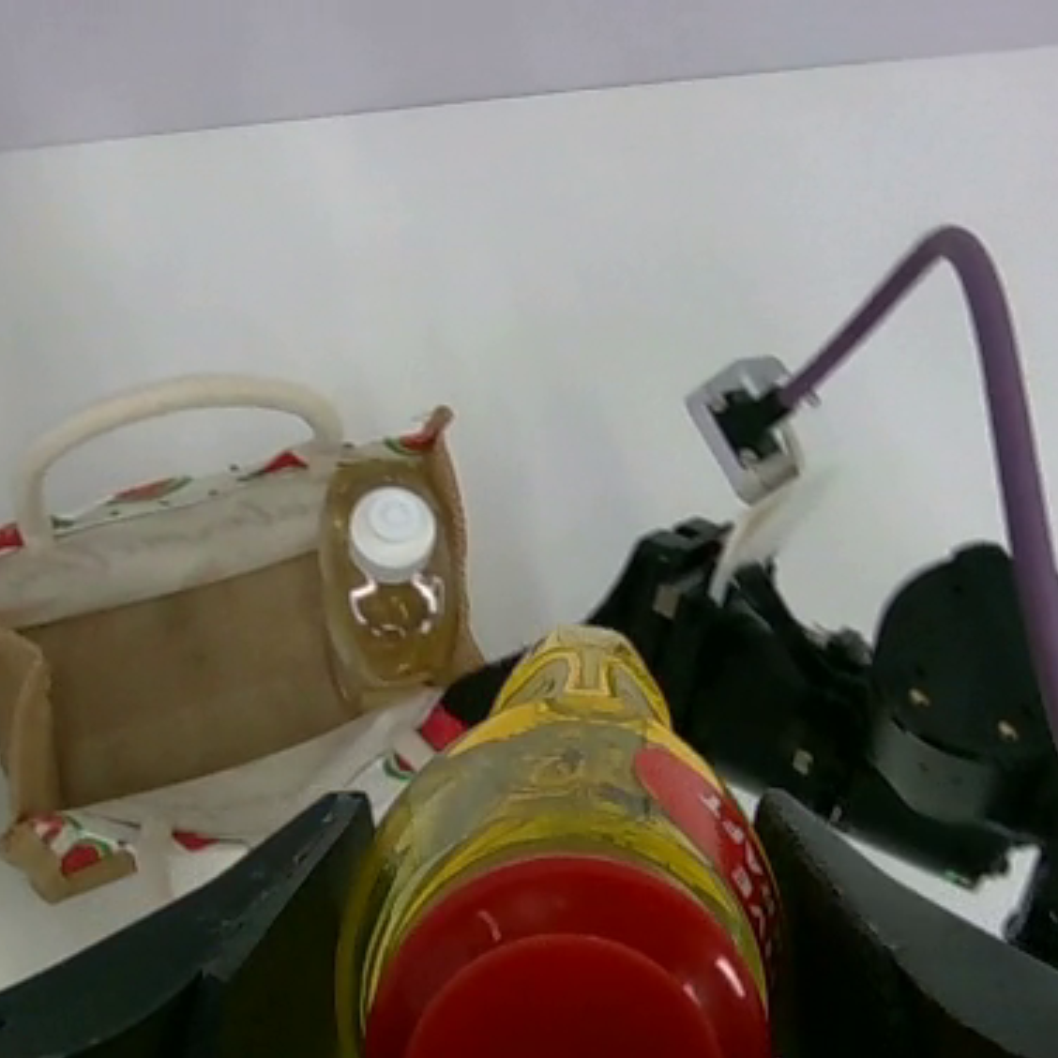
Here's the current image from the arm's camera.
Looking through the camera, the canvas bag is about 0.54 m away.
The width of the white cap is 0.03 m.
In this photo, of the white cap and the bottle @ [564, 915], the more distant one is the white cap.
